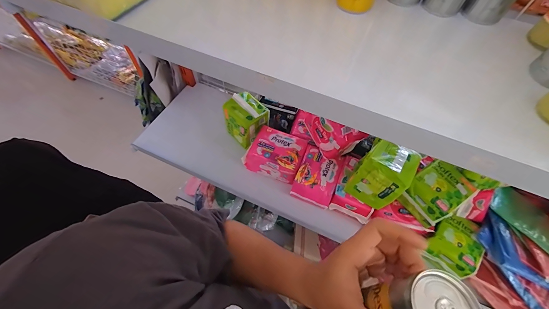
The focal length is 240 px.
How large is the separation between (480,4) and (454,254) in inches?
17.06

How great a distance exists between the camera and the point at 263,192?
785 mm

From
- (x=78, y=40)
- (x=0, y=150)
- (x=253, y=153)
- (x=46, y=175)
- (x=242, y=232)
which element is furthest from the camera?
(x=78, y=40)

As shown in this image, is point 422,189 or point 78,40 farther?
point 78,40

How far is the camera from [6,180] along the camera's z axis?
686mm

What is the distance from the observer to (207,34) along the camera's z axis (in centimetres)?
41.4

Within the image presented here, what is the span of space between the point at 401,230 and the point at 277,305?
24.1 cm

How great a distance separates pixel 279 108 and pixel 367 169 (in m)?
0.295

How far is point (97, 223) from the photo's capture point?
20.7 cm

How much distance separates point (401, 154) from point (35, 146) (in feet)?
3.205

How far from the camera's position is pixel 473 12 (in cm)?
34.2

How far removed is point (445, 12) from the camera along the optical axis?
1.138 feet

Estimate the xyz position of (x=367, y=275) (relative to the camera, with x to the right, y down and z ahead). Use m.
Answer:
(0.101, 0.130, 0.262)

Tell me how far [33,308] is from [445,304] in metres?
0.265

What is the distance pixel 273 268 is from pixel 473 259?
1.402 ft

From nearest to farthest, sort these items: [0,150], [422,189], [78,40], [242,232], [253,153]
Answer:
1. [242,232]
2. [422,189]
3. [253,153]
4. [0,150]
5. [78,40]

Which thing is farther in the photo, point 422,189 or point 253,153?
point 253,153

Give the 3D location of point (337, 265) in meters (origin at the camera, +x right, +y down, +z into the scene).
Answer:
(0.061, 0.109, 0.237)

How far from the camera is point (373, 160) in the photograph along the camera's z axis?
0.449 m

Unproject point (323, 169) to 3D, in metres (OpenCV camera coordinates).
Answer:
(0.115, 0.035, 0.563)

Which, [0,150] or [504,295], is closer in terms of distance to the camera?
[504,295]

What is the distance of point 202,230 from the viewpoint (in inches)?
11.38

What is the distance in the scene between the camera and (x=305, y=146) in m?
0.598
